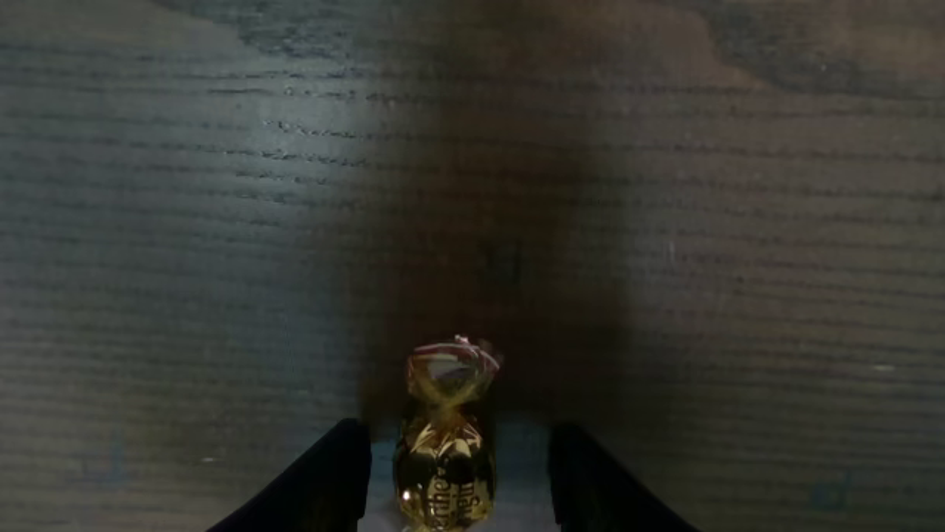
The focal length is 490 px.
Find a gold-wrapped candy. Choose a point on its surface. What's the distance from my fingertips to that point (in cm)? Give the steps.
Where the fingertips would meet: at (471, 419), depth ≈ 9.9 cm
Gold-wrapped candy: at (445, 457), depth ≈ 8.9 cm
Forward = object depth − fingertip depth = 8.9 − 9.9 = -1.0 cm
Right of the fingertips ≈ -0.5 cm
Down from the fingertips ≈ 0.4 cm
Distance = √(forward² + right² + down²) = √((-1.0)² + (-0.5)² + 0.4²) = 1.2 cm
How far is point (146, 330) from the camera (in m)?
0.10
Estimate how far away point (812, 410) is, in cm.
10.6
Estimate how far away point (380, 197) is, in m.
0.09
